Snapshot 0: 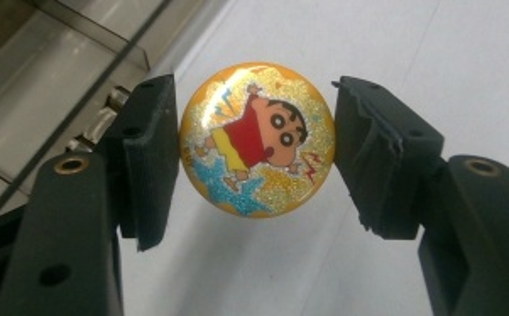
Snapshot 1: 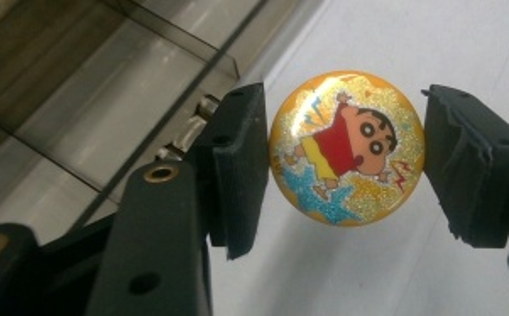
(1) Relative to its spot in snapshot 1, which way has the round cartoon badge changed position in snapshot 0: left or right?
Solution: left
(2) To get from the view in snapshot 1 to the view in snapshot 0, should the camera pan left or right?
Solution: right
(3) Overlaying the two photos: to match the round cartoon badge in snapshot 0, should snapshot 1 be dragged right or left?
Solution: left
